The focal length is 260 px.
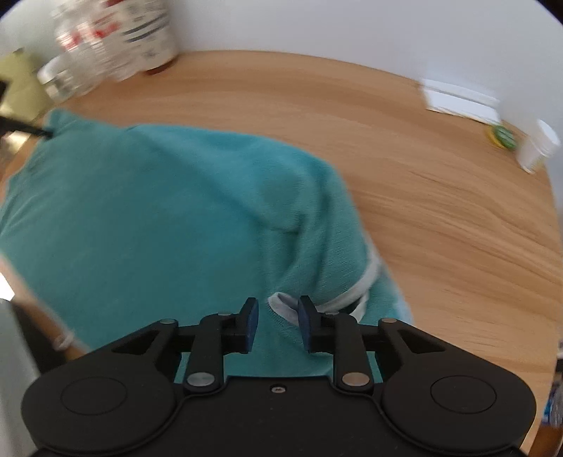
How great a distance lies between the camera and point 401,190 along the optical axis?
0.698 ft

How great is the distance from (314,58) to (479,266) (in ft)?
1.088

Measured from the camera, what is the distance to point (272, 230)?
0.194 meters

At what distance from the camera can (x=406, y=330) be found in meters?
0.080

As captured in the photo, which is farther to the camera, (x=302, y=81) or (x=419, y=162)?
(x=302, y=81)

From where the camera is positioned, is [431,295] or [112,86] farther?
[112,86]

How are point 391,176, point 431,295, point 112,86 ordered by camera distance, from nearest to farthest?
point 431,295
point 391,176
point 112,86

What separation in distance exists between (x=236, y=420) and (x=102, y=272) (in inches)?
8.42

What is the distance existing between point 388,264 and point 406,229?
0.118 feet

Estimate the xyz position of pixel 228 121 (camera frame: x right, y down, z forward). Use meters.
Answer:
(-0.053, -0.135, 0.265)

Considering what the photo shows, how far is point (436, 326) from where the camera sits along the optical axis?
0.552 ft

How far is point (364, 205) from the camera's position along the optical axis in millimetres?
211

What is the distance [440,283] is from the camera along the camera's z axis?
0.589 feet

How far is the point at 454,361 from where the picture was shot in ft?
0.181

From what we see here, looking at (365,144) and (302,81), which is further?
(302,81)

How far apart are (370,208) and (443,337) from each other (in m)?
0.124

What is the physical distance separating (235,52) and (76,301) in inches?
15.88

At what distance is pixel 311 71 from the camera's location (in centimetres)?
28.7

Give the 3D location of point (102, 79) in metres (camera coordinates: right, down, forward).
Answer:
(-0.357, -0.337, 0.367)

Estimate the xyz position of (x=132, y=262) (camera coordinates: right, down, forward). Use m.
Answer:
(-0.121, 0.016, 0.196)

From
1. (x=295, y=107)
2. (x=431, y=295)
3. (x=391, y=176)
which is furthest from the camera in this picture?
(x=295, y=107)

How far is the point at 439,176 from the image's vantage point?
0.213 m

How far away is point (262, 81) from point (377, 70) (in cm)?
15.9
